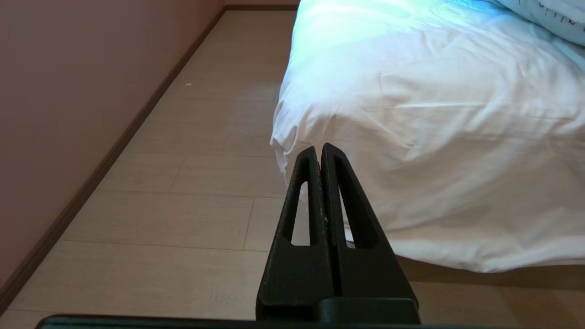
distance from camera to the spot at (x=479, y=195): 42 cm
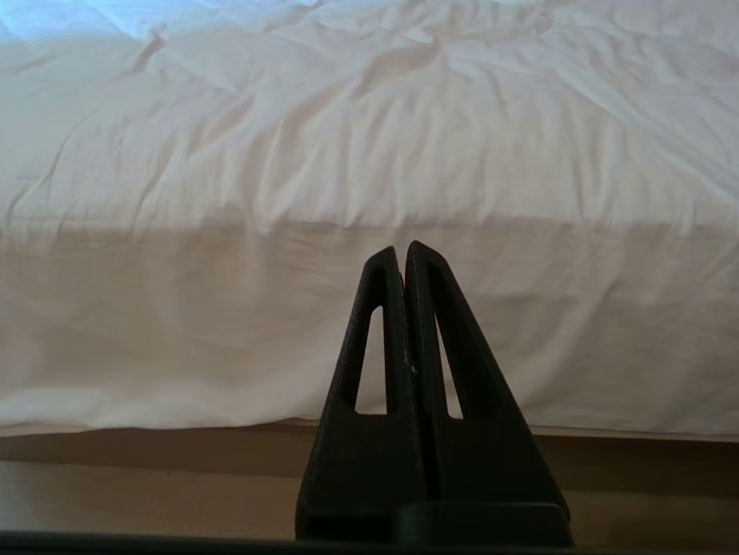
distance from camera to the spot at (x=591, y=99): 41 cm
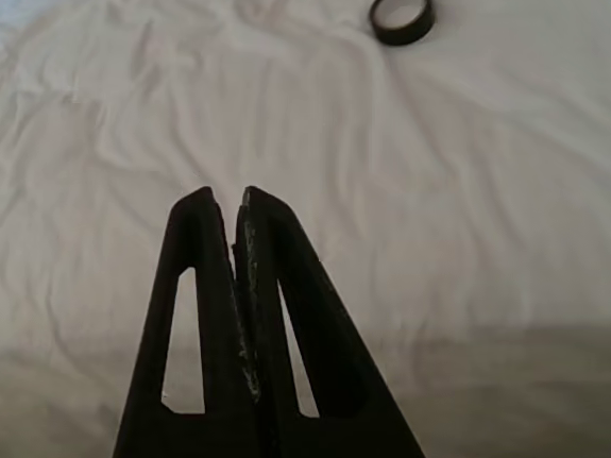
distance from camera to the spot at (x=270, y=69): 63 cm
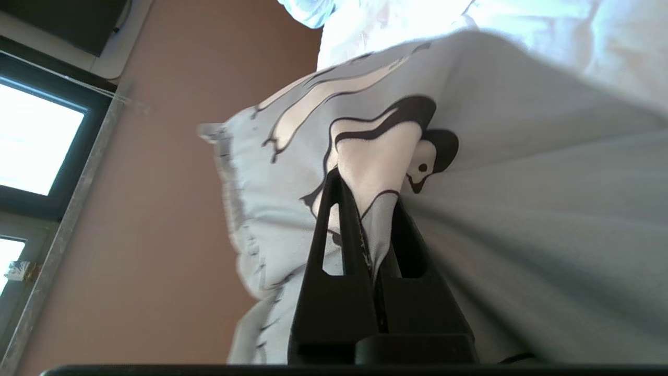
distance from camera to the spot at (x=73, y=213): 127 cm
